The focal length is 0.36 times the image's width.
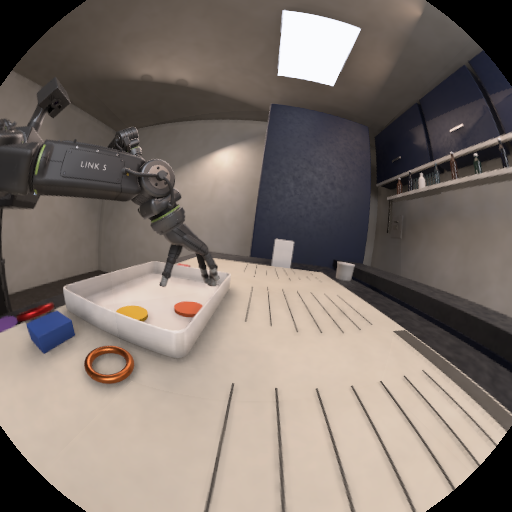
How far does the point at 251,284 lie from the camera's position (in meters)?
0.69

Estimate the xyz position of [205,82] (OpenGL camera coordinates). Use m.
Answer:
(-0.643, 2.210, -1.554)

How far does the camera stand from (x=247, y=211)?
267.4cm

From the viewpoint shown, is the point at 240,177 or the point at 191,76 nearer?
the point at 191,76

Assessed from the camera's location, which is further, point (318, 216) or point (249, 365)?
point (318, 216)

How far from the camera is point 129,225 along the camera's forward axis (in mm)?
2764

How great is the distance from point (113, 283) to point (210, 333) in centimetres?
31.9

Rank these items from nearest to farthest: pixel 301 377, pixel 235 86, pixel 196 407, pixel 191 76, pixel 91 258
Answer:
pixel 196 407, pixel 301 377, pixel 191 76, pixel 235 86, pixel 91 258

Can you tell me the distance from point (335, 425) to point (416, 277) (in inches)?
91.03

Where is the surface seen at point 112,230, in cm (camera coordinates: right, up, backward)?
(-275.9, 49.0, -278.8)

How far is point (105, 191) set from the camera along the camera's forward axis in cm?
18.1

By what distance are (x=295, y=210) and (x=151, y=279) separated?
1600 millimetres

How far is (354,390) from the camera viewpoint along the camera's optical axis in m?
0.18

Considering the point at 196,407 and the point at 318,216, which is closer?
the point at 196,407

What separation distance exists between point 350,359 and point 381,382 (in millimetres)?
77

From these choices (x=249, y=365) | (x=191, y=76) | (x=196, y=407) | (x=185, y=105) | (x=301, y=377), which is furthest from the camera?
(x=185, y=105)

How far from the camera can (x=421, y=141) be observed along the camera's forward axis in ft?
3.72

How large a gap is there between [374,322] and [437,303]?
0.47 meters

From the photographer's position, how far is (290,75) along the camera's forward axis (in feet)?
4.39

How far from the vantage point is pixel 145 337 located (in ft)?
0.70

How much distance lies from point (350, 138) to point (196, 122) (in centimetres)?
249.4

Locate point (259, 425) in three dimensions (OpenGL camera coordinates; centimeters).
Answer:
(0.4, -17.4, -13.3)

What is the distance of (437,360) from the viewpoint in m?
0.20
